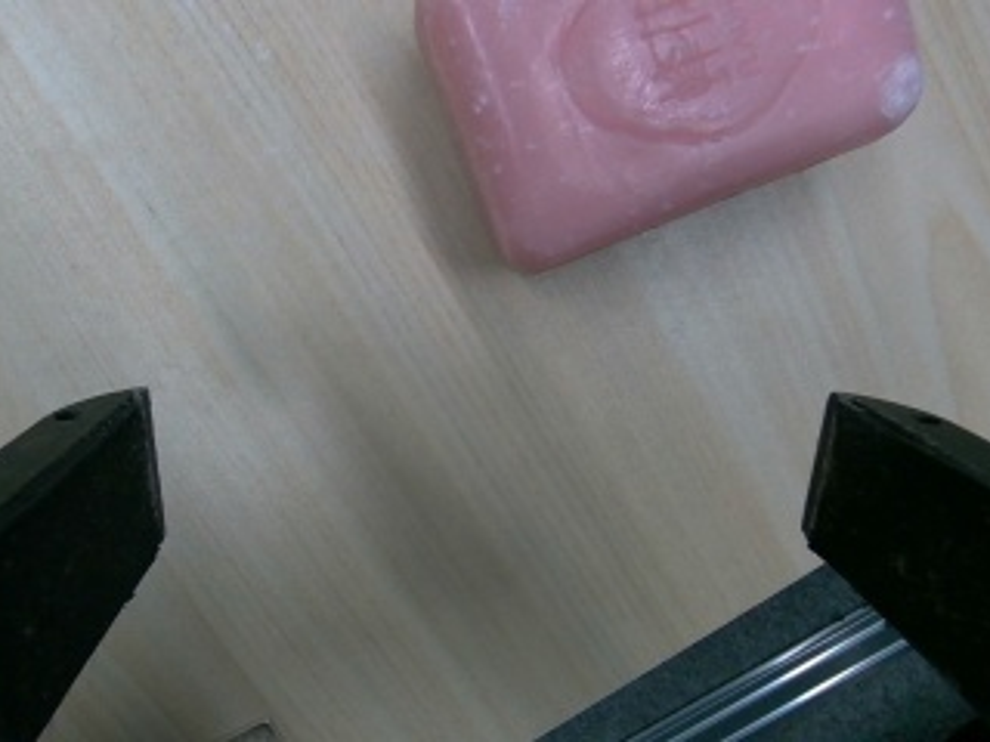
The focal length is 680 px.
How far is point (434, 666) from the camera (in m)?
0.156
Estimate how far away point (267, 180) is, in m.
0.134
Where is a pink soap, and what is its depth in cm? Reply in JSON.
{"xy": [666, 106], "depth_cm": 11.0}
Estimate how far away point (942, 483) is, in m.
0.070
